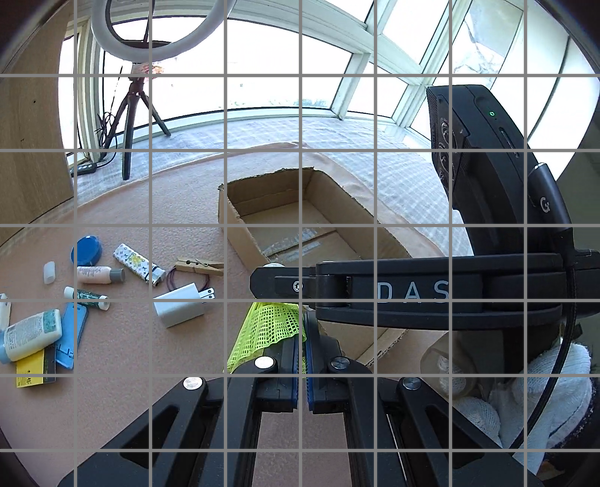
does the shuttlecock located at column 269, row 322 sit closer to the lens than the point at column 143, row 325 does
Yes.
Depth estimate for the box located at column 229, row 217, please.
About 10.0 in from the camera.
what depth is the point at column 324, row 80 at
About 27.6 in.
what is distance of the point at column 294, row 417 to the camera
That's 7.2 in.
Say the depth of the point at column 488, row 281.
Looks like 1.7 in.
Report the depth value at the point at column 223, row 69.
Estimated at 17.6 in.
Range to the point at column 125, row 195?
Maybe 11.3 in.
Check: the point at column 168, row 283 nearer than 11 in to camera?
Yes.
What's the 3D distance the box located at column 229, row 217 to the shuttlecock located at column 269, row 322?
About 7.0 in, straight-line.
